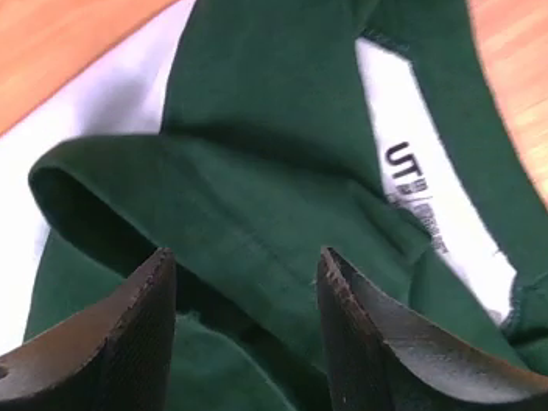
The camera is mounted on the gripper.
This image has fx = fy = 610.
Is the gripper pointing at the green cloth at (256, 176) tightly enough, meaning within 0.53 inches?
no
